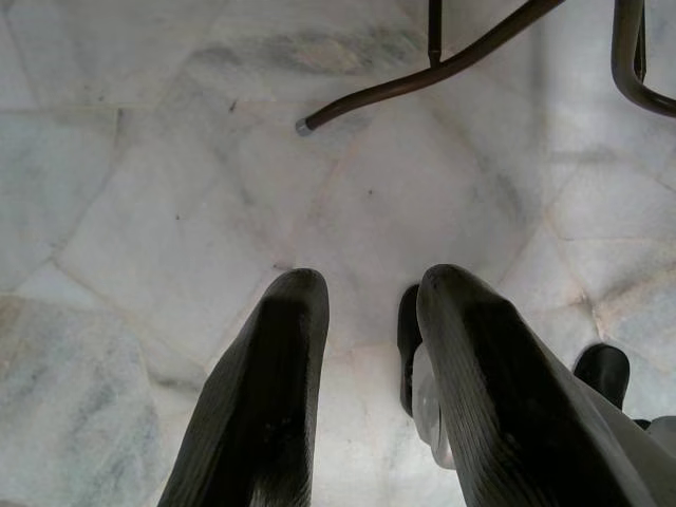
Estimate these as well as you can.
Guess how far the spot at pixel (628, 308) is from the lens.
Options: 1118 mm | 658 mm

658 mm

How far from the spot at pixel (100, 185) is the spot at pixel (194, 58)?
Options: 273 mm | 130 mm

273 mm

how far away is the spot at pixel (100, 185) from the camera in this shot
Options: 745 mm | 1067 mm

745 mm

What depth would a depth sensor at the camera report for the spot at pixel (97, 389)?
Options: 1133 mm | 709 mm

709 mm

In three-dimensional space, how far apart are the spot at pixel (97, 389) and the spot at pixel (213, 57)?
Options: 590 mm | 399 mm | 871 mm | 271 mm

590 mm

